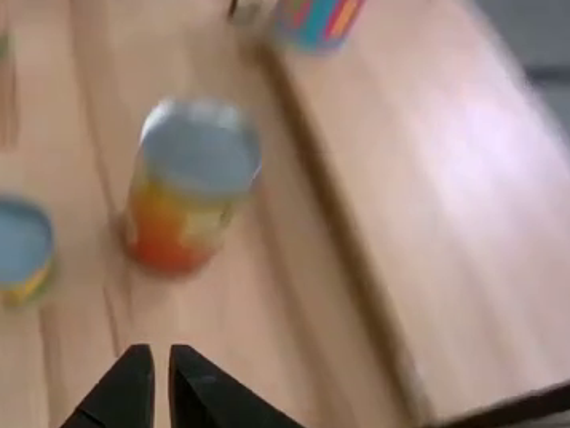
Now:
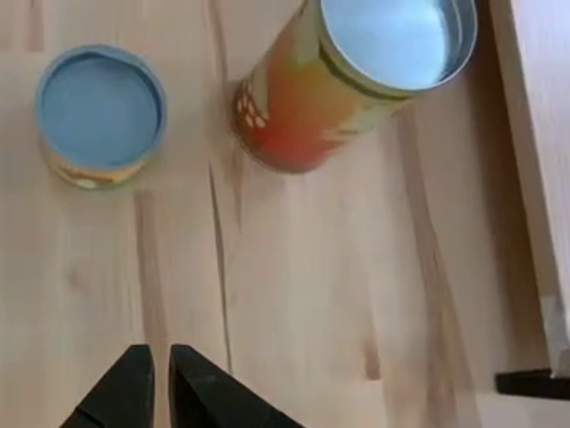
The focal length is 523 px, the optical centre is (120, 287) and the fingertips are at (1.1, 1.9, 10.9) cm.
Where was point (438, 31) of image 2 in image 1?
[239, 149]
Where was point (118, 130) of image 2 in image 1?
[16, 254]
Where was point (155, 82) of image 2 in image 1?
[45, 217]
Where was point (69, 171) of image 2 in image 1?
out of view
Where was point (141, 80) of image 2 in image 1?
[35, 218]
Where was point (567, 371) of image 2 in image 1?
[429, 413]
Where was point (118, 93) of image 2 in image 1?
[18, 229]
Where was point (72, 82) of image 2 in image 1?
out of view
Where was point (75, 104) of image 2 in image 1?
out of view
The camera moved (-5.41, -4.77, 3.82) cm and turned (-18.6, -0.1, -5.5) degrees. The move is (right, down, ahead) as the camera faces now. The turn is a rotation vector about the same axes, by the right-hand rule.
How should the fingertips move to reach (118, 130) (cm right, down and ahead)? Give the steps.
Match in image 1: (16, 254)
Lens distortion: small
With the camera's turn undone = (16, 254) rotated by (18.6, 0.1, 5.5) degrees = (21, 63)
Disparity in x = 21 - 118 = -97 px
Pixels from centre = 21 - 120 = -99 px
Depth = (focal length * move right - pixels from centre * move ahead) / disparity = (523 * (-5.41) - (-99) * 3.82) / (-97) = (-2829.43 - (-378.18)) / (-97) = -2451.25 / (-97) = 25.3 cm
Right of the camera = (x - centre x) * depth / focal length = (118 - 120) * 25.3 / 523 = -0.1 cm
Down from the camera = (y - centre y) * depth / focal length = (130 - 287) * 25.3 / 523 = -7.6 cm
Offset = (right, down, depth) - fingertips = (-0.1, -7.6, 25.3) - (1.1, 1.9, 10.9) = (-1.2, -9.5, 14.4) cm
If I closed now, would that point be between the fingertips? no
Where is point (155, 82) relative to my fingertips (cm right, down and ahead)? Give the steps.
Match in image 1: (45, 217)
Lens distortion: small
With the camera's turn undone = (45, 217) rotated by (18.6, 0.1, 5.5) degrees = (55, 22)
Disparity in x = 55 - 155 = -100 px
Pixels from centre = 55 - 120 = -65 px
Depth = (focal length * move right - pixels from centre * move ahead) / disparity = (523 * (-5.41) - (-65) * 3.82) / (-100) = (-2829.43 - (-248.3)) / (-100) = -2581.13 / (-100) = 25.8 cm
Right of the camera = (x - centre x) * depth / focal length = (155 - 120) * 25.8 / 523 = 1.7 cm
Down from the camera = (y - centre y) * depth / focal length = (82 - 287) * 25.8 / 523 = -10.1 cm
Offset = (right, down, depth) - fingertips = (1.7, -10.1, 25.8) - (1.1, 1.9, 10.9) = (0.6, -12.0, 14.9) cm
If I closed now, would that point be between the fingertips? no
